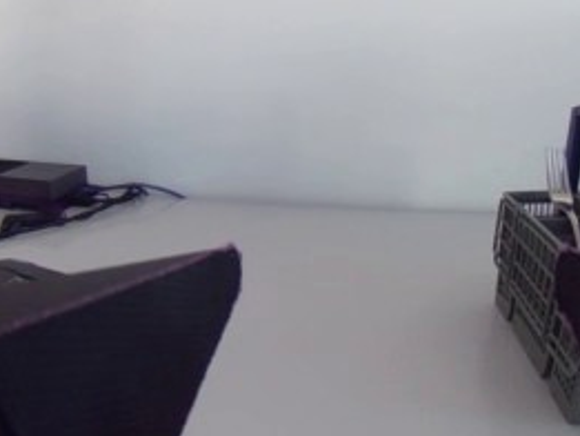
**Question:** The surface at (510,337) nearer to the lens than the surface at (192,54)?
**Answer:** yes

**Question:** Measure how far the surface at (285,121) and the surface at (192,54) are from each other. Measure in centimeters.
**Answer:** 19.4 cm

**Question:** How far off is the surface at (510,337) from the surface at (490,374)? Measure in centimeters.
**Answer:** 6.6 cm

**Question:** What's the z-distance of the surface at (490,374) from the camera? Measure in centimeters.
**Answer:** 37.6 cm

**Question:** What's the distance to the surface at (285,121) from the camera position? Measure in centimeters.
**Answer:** 79.6 cm

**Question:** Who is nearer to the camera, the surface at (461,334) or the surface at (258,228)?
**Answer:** the surface at (461,334)

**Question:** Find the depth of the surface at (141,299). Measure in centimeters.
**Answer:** 7.5 cm

